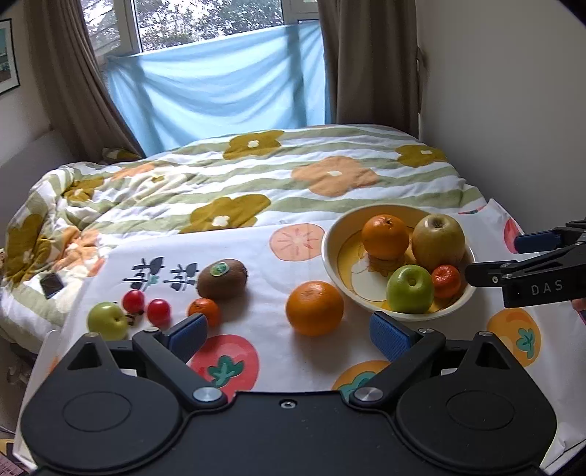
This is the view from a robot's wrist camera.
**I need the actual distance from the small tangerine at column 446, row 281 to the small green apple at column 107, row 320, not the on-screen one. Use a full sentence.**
The small tangerine at column 446, row 281 and the small green apple at column 107, row 320 sit about 38.5 cm from each other.

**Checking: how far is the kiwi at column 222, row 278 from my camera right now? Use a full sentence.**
The depth of the kiwi at column 222, row 278 is 30.5 cm.

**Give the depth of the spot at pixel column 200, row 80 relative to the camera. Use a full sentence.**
Relative to the camera, the spot at pixel column 200, row 80 sits at a depth of 127.6 cm.

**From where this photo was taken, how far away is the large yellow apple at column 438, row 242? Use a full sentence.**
The camera is separated from the large yellow apple at column 438, row 242 by 28.1 cm.

